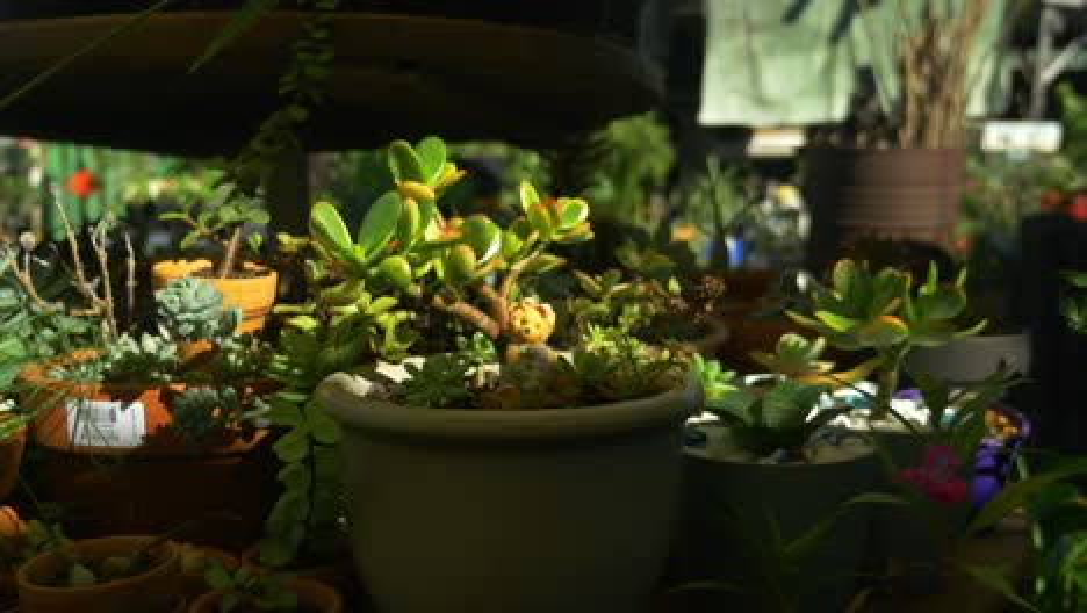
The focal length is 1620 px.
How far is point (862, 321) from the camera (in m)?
1.207
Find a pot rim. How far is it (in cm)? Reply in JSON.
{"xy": [498, 419], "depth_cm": 102.1}
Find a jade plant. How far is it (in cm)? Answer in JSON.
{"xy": [414, 305], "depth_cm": 122.9}
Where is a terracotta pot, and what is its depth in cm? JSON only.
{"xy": [145, 465], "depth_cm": 120.6}
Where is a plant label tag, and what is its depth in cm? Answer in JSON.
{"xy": [105, 423], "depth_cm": 119.5}
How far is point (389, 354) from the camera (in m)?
1.212
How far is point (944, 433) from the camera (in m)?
1.157
